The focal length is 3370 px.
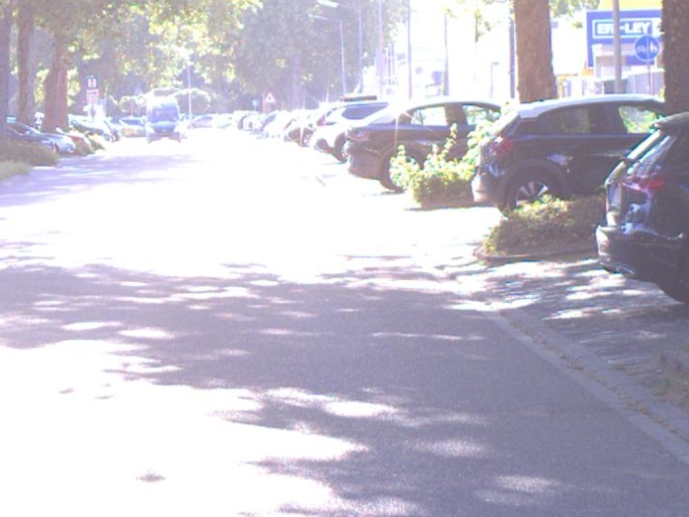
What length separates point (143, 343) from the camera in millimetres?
20430

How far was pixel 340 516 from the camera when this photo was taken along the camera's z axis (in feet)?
39.7

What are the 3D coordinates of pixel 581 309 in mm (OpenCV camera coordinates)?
(1632, 345, 23255)

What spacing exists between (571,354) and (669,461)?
579 centimetres

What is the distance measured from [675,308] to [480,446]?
786 cm

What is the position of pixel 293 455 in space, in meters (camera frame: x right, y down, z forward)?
(-0.22, 0.82, 14.18)

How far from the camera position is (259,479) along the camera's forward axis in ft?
43.9

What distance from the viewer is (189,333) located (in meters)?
21.4

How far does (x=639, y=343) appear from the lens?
19.9 metres

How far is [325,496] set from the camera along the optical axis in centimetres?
1258

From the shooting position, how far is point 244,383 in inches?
694

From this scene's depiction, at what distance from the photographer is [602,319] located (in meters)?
22.1

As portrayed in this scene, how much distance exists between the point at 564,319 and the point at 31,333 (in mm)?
3615

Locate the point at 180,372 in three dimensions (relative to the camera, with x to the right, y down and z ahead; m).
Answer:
(-0.90, 0.62, 18.54)

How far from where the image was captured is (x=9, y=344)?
805 inches
